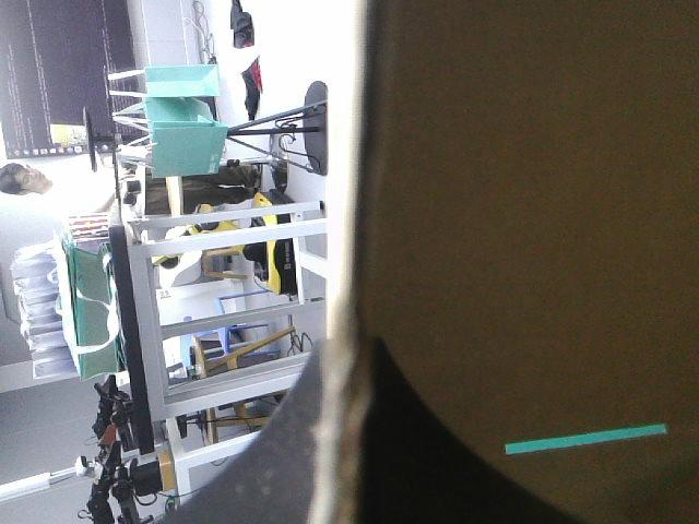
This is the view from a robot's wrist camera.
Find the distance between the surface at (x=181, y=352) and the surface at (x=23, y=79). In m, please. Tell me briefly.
Close to 2.7 meters.

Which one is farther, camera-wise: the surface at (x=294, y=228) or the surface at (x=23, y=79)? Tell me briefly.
The surface at (x=23, y=79) is the more distant one.

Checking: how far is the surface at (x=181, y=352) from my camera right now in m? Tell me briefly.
Around 3.8 meters.

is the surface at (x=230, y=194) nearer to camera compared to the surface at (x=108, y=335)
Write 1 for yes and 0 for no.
0

